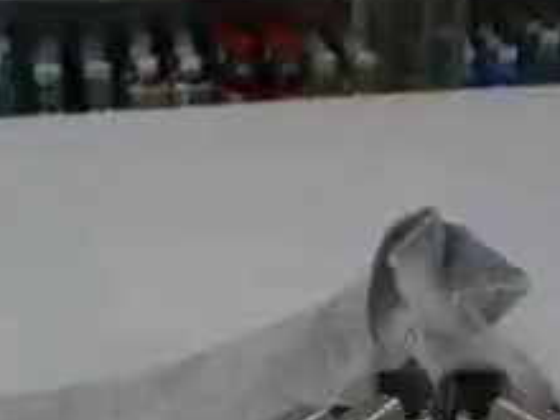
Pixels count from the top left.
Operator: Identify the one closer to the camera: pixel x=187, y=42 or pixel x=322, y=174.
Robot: The closer one is pixel x=322, y=174.
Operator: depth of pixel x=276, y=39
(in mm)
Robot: Close to 1391 mm.
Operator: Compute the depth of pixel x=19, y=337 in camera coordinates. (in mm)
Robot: That's 364 mm.
